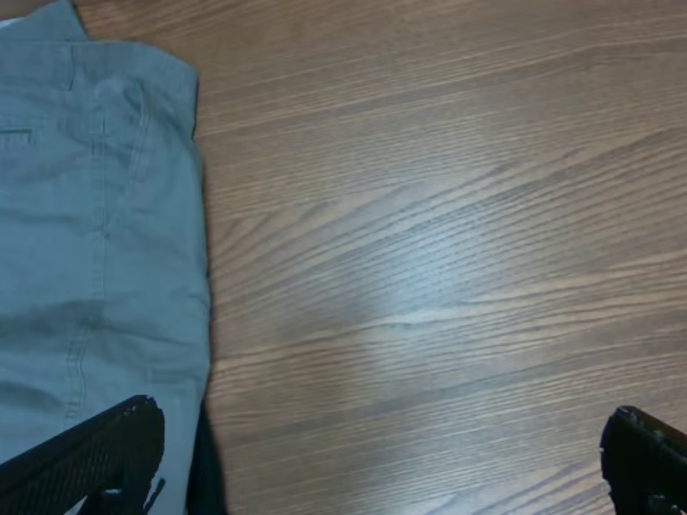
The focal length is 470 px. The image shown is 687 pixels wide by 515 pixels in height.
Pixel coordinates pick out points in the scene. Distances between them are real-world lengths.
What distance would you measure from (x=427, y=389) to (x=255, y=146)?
0.283 metres

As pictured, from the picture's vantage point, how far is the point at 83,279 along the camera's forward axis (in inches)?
16.44

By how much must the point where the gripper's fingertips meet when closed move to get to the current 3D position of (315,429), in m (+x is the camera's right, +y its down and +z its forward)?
(-0.032, 0.120, 0.323)

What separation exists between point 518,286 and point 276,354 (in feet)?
0.764

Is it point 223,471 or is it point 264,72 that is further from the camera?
point 264,72

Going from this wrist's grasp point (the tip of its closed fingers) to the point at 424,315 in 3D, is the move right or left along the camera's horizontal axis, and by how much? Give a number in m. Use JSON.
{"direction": "right", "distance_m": 0.067}

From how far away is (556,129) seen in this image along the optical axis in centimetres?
44.5

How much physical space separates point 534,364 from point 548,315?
0.155 ft

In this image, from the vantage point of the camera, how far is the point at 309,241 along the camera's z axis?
0.445 m

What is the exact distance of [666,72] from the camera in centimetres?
44.6

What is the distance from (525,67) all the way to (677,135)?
167mm

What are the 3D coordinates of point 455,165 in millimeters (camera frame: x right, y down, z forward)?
(110, -90, 447)

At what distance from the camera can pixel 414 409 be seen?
1.361ft

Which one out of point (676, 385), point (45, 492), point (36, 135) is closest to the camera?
point (45, 492)

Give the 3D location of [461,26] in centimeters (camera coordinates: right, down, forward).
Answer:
(12.2, -23.8, 46.8)

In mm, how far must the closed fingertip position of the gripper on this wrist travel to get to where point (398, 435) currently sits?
344

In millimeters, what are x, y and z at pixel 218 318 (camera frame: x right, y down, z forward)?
(-114, 56, 440)

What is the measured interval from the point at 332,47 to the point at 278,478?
1.360 feet

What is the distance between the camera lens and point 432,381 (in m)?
0.418

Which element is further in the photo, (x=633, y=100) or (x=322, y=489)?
(x=633, y=100)

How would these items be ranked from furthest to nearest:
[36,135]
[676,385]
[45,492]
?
[36,135], [676,385], [45,492]

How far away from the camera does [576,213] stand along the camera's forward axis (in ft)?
1.415

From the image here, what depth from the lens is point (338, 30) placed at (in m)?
0.477

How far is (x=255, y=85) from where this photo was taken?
0.473 metres

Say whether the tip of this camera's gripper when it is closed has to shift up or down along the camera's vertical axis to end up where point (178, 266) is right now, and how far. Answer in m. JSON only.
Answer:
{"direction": "up", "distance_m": 0.026}

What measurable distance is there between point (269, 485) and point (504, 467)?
0.209 meters
